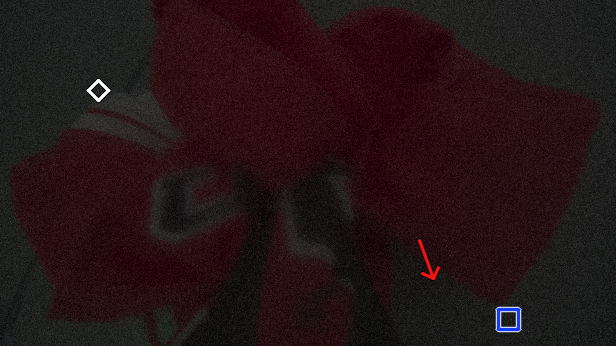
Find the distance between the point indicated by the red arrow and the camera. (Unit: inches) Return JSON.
{"value_in": 4.2}

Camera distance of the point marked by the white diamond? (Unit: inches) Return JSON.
{"value_in": 17.2}

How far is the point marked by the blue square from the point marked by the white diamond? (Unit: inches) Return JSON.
{"value_in": 24.9}

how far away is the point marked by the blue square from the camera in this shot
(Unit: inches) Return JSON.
{"value_in": 4.0}

